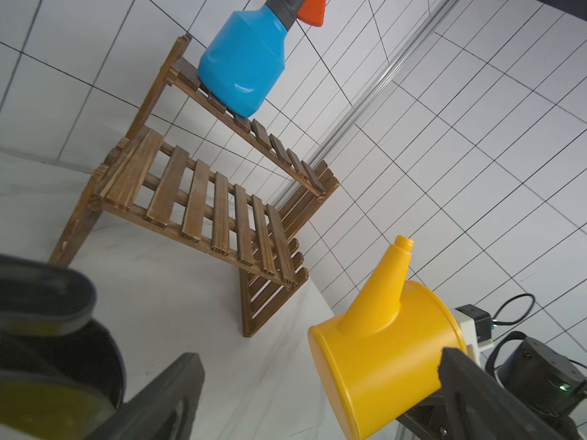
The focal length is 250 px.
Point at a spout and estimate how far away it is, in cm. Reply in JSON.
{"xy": [373, 310], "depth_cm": 18.3}
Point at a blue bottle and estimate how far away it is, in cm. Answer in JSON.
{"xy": [241, 66], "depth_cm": 32.0}
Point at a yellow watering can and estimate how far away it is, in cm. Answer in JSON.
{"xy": [375, 347], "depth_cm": 17.7}
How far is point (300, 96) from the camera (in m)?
0.649
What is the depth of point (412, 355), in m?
0.176
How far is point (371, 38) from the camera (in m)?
0.643
